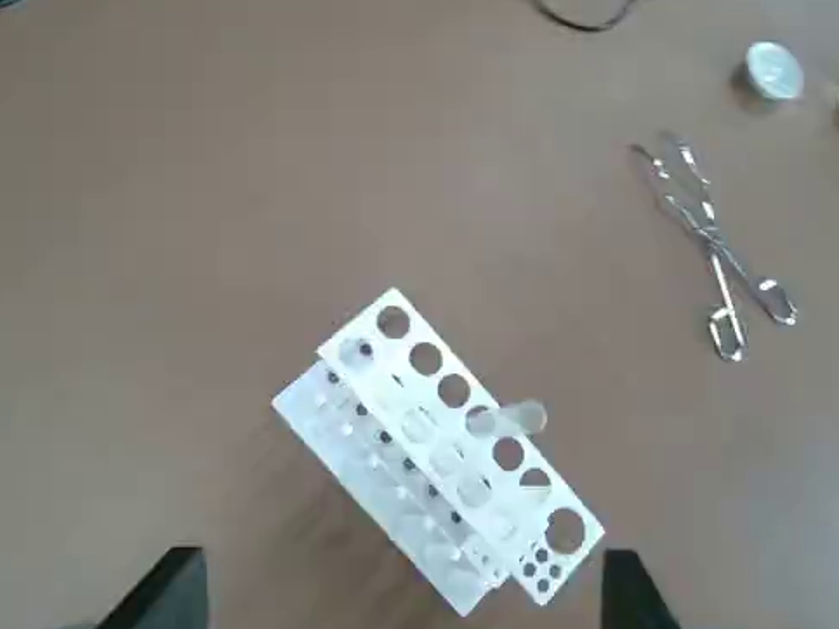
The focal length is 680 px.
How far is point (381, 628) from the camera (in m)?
0.491
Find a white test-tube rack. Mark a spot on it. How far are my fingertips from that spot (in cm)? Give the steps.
Where the fingertips would meet: pixel (410, 560), depth ~ 15.6 cm
White test-tube rack: pixel (395, 414), depth ~ 42.9 cm
Ahead = object depth - fingertip depth = 42.9 - 15.6 = 27.3 cm
Right of the fingertips ~ -2.4 cm
Down from the fingertips ~ -0.4 cm
Distance = sqrt(ahead**2 + right**2 + down**2) = sqrt(27.3**2 + (-2.4)**2 + (-0.4)**2) = 27.4 cm
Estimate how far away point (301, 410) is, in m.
0.500
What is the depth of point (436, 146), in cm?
59.7
